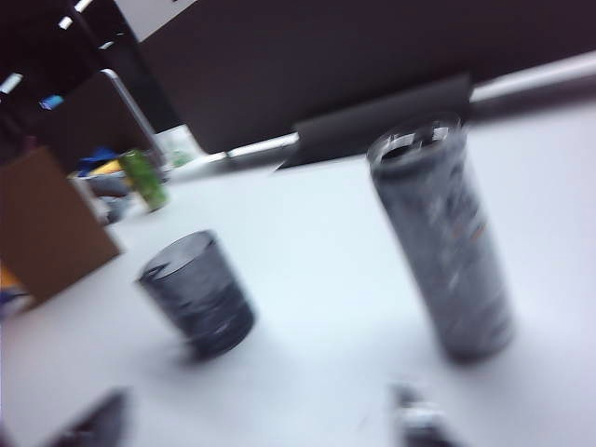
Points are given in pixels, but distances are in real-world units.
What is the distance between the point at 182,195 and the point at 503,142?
0.735m

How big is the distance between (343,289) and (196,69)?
740 mm

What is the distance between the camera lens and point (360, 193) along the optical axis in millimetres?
567

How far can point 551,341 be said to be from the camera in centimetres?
26.4

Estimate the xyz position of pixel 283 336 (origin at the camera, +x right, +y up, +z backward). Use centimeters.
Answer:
(-1.8, -10.4, -38.5)

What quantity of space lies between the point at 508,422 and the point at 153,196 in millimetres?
925

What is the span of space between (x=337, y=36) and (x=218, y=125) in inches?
16.81

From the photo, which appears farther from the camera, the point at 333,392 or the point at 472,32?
the point at 472,32

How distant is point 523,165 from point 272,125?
59.0 centimetres

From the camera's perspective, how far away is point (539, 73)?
2.056ft

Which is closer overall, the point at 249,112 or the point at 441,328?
the point at 441,328

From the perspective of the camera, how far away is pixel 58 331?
0.638 metres

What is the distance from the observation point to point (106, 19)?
4.206 meters

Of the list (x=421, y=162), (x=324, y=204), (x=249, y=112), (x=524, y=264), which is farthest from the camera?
(x=249, y=112)

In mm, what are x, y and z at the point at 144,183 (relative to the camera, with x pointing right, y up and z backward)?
(-377, 91, -1010)

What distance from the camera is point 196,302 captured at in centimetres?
38.8

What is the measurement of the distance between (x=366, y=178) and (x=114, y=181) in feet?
2.630

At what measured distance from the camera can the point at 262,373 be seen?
0.356m

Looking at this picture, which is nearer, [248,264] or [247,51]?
[248,264]

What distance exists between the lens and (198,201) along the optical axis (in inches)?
35.54

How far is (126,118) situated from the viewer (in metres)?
1.213

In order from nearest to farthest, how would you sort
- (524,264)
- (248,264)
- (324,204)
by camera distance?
(524,264), (248,264), (324,204)

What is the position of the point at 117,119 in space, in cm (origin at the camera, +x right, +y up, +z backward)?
(-53.7, 29.7, -123.1)
